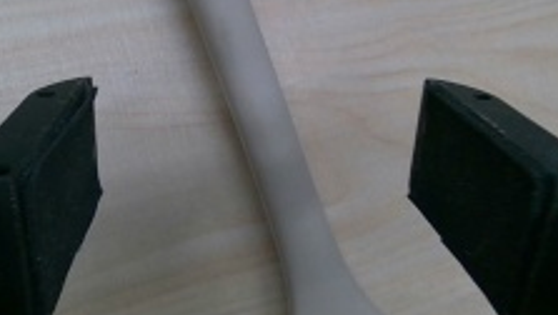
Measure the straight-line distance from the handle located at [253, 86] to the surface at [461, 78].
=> 2.6 in
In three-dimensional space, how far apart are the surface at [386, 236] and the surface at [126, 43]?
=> 3.4 in
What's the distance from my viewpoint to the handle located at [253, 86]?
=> 5.1 in
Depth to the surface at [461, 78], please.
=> 6.3 in
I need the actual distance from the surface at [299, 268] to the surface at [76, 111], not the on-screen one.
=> 2.6 in
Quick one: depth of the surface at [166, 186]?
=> 5.4 in
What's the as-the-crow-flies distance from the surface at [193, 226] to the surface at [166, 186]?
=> 0.5 in
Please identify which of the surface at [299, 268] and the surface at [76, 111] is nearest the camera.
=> The surface at [76, 111]
